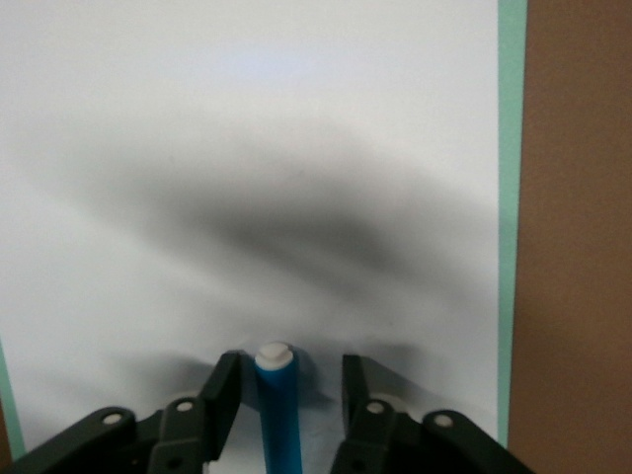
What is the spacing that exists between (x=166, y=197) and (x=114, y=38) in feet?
0.204

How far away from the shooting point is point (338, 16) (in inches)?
5.47

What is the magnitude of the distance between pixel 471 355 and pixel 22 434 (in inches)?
7.93

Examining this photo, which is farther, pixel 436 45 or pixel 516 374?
pixel 516 374

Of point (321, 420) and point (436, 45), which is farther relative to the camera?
point (321, 420)

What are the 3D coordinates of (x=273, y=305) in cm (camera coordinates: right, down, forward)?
(-1.9, 2.8, 15.7)

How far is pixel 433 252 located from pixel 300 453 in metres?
0.103

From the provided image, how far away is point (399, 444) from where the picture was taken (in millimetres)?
105

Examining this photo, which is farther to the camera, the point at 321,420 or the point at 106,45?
the point at 321,420

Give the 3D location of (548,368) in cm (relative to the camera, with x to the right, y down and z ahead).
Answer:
(9.7, 5.5, 16.0)

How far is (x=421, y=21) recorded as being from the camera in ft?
0.454

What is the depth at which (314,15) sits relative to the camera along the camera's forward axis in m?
0.139

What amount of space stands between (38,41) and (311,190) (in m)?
0.117

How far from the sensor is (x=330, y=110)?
14.4 cm

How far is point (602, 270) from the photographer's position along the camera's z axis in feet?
0.501

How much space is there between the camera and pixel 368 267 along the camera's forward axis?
0.154 meters

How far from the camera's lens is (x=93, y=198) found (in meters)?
0.152

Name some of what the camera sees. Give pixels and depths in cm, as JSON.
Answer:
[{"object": "blue marker", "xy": [276, 407], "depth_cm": 15.0}]
